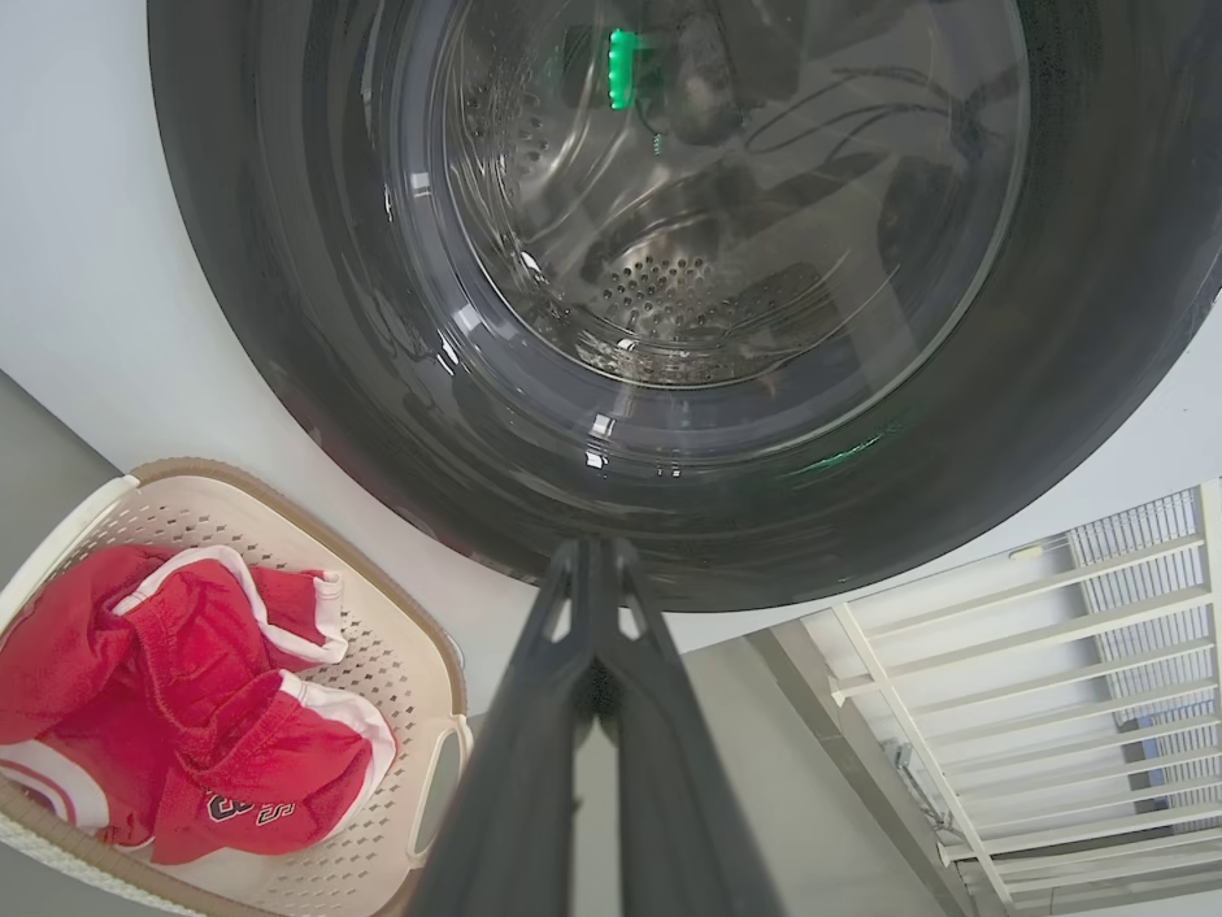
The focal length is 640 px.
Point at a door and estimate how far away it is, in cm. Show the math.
Pixel: (282, 326)
Edges: (221, 306), (1212, 306)
Apparent size = 1212 - 221 = 991 px
True size: about 50.5 cm
Depth = focal length * true size / apparent size = 640 * 50.5 / 991 = 32.6 cm
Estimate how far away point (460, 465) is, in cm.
40.2
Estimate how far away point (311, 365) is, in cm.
37.0
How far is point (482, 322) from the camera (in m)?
0.403
